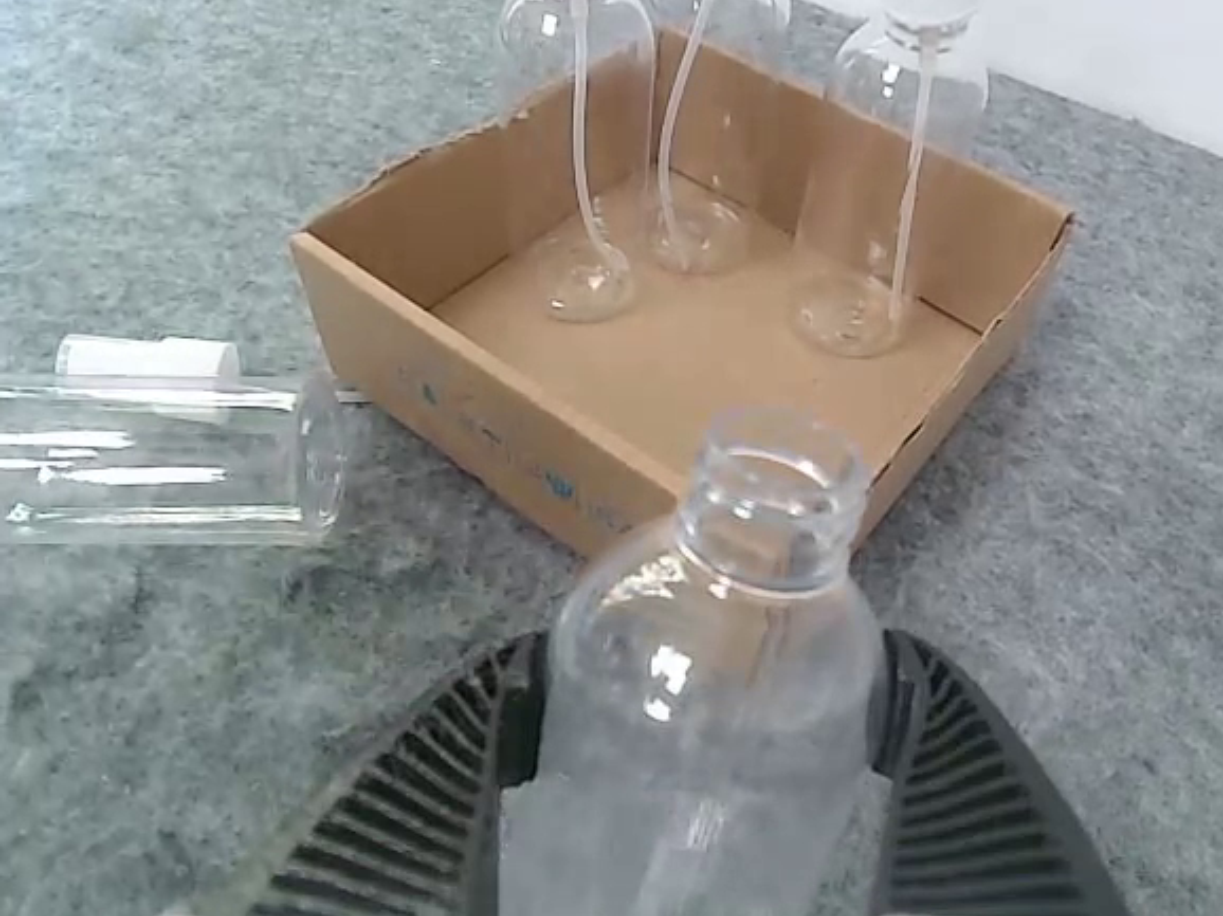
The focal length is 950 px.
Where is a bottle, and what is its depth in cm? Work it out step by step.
Position in the image: (673, 828)
Edge pixels: (551, 662), (866, 753)
Span in the image = √((866 − 551)² + (753 − 662)²) = 328 px
True span ≈ 4.2 cm
Distance from the camera = focal length × true span / span in the image = 950 × 4.2 / 328 = 12.2 cm
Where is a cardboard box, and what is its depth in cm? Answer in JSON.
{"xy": [580, 422], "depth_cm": 21.3}
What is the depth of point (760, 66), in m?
0.292
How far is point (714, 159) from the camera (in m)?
0.330
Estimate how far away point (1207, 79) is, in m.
0.385
